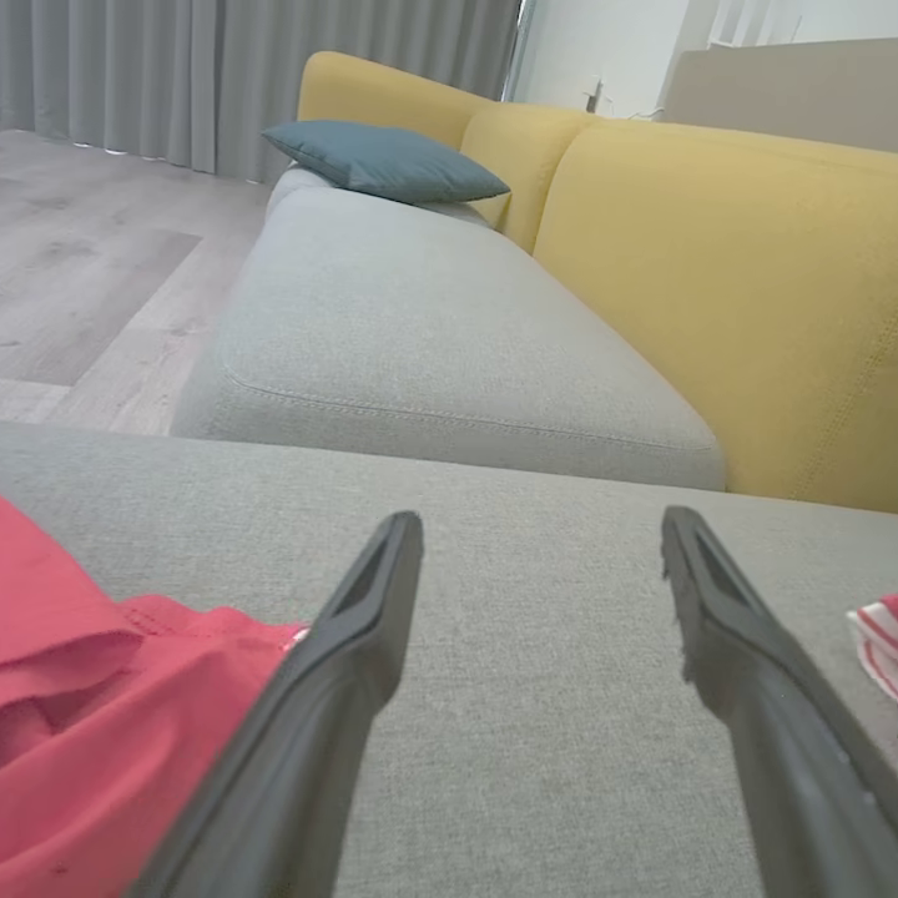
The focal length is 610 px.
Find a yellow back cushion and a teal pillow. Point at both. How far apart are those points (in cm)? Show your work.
Yellow back cushion: pixel (844, 288), depth ≈ 62.2 cm
Teal pillow: pixel (391, 164), depth ≈ 146.9 cm
Gap across the image ≈ 87.8 cm
Depth gap = 146.9 − 62.2 = 84.7 cm
Total distance = √(gap across the image² + depth gap²) = √(87.8² + 84.7²) = 122.0 cm
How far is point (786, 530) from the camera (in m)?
0.441
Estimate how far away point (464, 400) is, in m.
0.571
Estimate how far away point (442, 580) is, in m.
0.281
